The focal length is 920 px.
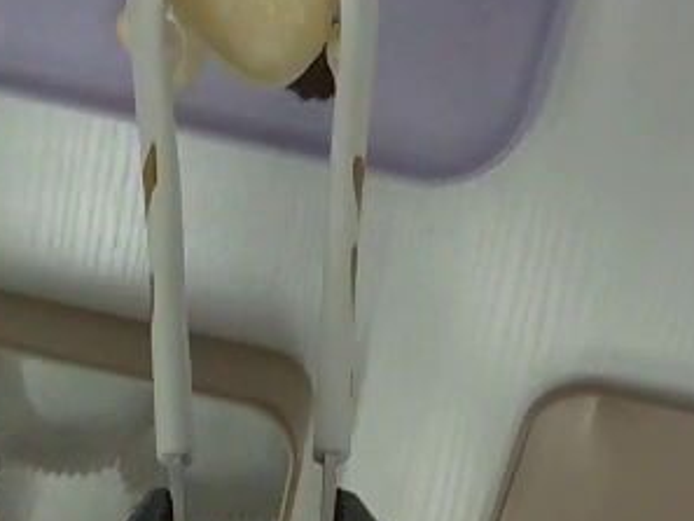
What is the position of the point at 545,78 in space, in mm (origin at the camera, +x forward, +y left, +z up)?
(325, -67, 61)

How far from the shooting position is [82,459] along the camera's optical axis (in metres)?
0.342

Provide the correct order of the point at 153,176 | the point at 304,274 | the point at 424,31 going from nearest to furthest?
the point at 153,176 → the point at 424,31 → the point at 304,274

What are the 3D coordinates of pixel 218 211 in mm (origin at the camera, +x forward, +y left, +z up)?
(349, 49, 18)

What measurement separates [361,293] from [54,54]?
0.472ft

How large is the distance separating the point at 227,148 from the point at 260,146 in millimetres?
13

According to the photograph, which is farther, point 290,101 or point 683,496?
point 683,496

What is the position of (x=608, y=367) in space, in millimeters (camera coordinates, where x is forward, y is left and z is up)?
(355, -99, -41)

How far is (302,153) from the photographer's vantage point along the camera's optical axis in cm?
34.1

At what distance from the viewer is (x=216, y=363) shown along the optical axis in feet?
1.086

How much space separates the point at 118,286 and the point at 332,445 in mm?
233

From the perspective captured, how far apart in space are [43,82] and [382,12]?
0.126 m

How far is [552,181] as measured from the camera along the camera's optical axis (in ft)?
1.120

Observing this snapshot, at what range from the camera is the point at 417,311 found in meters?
0.354

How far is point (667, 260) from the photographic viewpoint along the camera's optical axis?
346mm

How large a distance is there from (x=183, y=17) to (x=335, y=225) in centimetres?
5.0

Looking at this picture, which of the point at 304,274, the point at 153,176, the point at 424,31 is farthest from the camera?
the point at 304,274

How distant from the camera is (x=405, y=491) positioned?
0.369 metres

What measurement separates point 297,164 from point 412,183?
4.3 centimetres

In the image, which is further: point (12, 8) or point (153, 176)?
point (12, 8)

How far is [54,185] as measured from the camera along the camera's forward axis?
349 mm

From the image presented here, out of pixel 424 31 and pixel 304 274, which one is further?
pixel 304 274

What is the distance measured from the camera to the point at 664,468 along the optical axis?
14.17 inches
